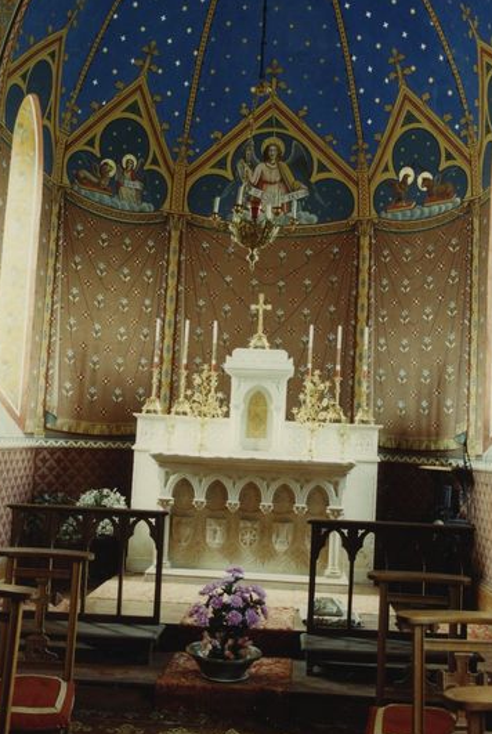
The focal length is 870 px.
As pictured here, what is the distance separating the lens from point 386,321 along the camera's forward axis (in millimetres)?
11647

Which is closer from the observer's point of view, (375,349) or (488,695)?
(488,695)

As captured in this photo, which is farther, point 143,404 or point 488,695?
point 143,404

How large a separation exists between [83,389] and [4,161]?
3.35 m

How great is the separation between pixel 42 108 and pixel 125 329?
302 cm

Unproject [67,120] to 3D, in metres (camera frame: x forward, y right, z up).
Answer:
(11.37, -2.34, 3.22)

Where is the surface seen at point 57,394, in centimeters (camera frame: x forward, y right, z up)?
(1103, -237, -34)

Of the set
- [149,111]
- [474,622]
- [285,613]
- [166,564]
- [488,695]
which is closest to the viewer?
[488,695]

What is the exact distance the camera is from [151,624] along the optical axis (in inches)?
286

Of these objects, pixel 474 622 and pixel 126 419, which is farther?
pixel 126 419

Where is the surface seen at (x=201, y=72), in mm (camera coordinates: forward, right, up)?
(11878, -616, 4036)

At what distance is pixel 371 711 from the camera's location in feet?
15.6

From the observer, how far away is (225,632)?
6.48 metres

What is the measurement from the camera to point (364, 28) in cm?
1120

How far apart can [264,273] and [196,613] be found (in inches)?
257

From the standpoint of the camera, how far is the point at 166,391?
11894mm

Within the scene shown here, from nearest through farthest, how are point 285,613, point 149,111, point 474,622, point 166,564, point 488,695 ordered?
1. point 488,695
2. point 474,622
3. point 285,613
4. point 166,564
5. point 149,111

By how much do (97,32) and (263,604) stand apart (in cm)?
769

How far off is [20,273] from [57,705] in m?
6.78

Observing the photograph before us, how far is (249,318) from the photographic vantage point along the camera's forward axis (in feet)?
39.8

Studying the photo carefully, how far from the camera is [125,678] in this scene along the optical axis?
6.51 meters

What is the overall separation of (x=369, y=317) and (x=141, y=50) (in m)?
4.66

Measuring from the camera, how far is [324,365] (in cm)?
1198
